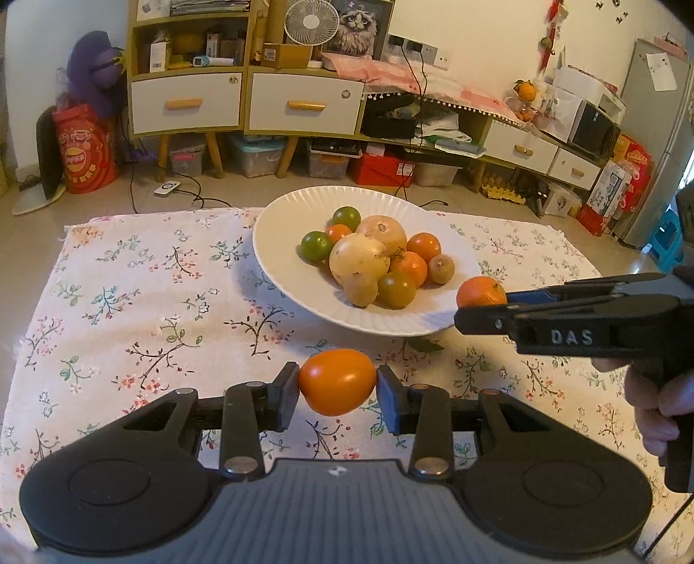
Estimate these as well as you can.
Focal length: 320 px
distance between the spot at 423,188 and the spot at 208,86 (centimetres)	90
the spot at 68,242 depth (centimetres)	26
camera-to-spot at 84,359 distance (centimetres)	18
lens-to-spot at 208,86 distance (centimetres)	77
